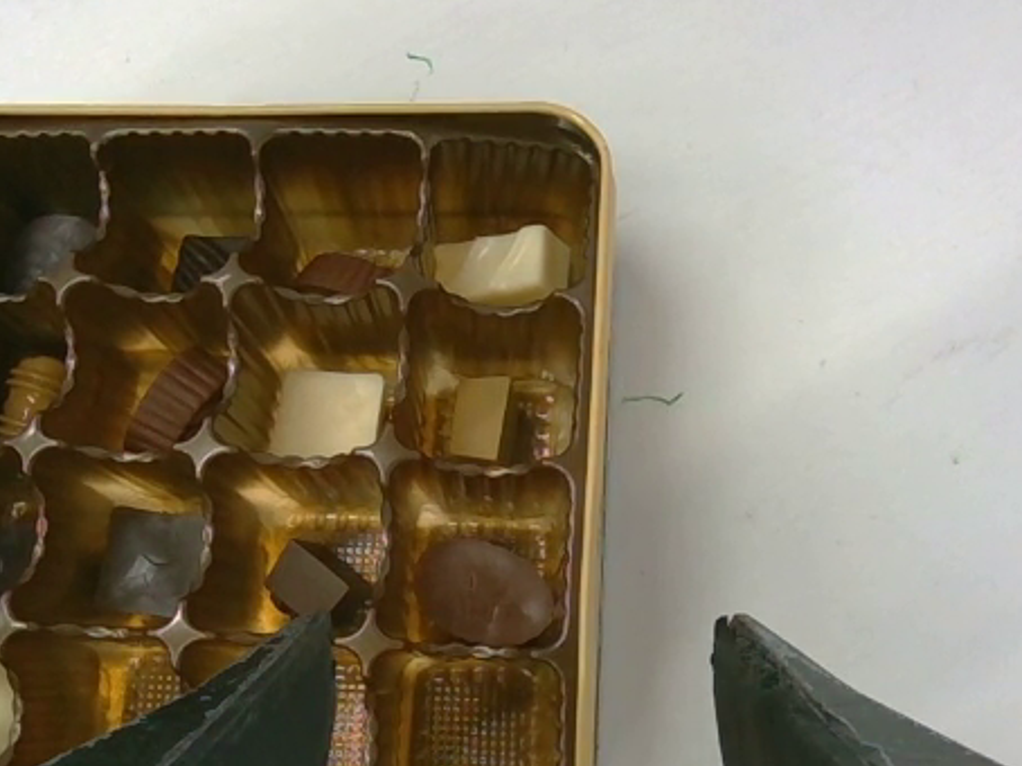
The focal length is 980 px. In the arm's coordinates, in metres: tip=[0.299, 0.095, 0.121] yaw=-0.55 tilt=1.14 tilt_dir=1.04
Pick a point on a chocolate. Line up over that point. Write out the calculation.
Chocolate: at (485, 598)
Where the gripper would land: (539, 672)
Gap right in the image ≈ -0.015 m
Gap up in the image ≈ 0.021 m
Image right, in the arm's axes = (cos(yaw), sin(yaw)) = (cos(-0.55), sin(-0.55)) = (0.853, -0.523)
Image up, in the arm's axes = (-sin(yaw), cos(yaw)) = (0.523, 0.853)
Move = gap right · image right + gap up · image up = -0.015 · (0.853, -0.523) + 0.021 · (0.523, 0.853) = (-0.002, 0.026) m
Goal = tip + move = (0.299, 0.095) + (-0.002, 0.026) = (0.297, 0.121) m
Distance to move = √((-0.002)² + 0.026²) = 0.026 m
Lined up to begin with (within 0.02 m)? 0.026 ≥ 0.02, so no
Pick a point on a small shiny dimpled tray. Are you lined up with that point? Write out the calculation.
Small shiny dimpled tray: at (235, 406)
Where the gripper would land: (539, 672)
Gap right in the image ≈ -0.074 m
Gap up in the image ≈ 0.065 m
Image right, in the arm's axes = (cos(yaw), sin(yaw)) = (cos(-0.55), sin(-0.55)) = (0.853, -0.523)
Image up, in the arm's axes = (-sin(yaw), cos(yaw)) = (0.523, 0.853)
Move = gap right · image right + gap up · image up = -0.074 · (0.853, -0.523) + 0.065 · (0.523, 0.853) = (-0.029, 0.094) m
Goal = tip + move = (0.299, 0.095) + (-0.029, 0.094) = (0.270, 0.189) m
Distance to move = √((-0.029)² + 0.094²) = 0.098 m
Lined up (within 0.02 m)? 0.098 ≥ 0.02, so no
